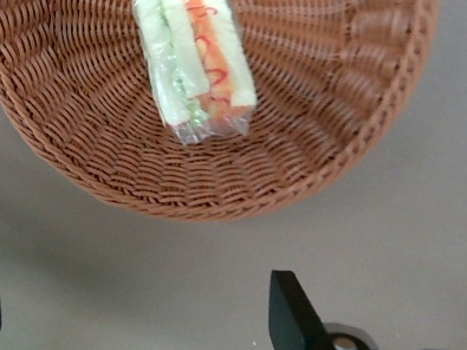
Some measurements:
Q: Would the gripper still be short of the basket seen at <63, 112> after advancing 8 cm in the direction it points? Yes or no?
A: yes
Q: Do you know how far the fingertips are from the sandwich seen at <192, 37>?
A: 13.3 cm
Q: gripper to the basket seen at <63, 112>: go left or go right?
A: left
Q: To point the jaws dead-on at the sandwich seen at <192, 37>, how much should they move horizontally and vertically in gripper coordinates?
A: 2.3 cm to the right, then 8.7 cm up
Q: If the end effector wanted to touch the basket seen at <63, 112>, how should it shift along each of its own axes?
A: 6.9 cm to the left, then 3.4 cm up, then 19.2 cm forward
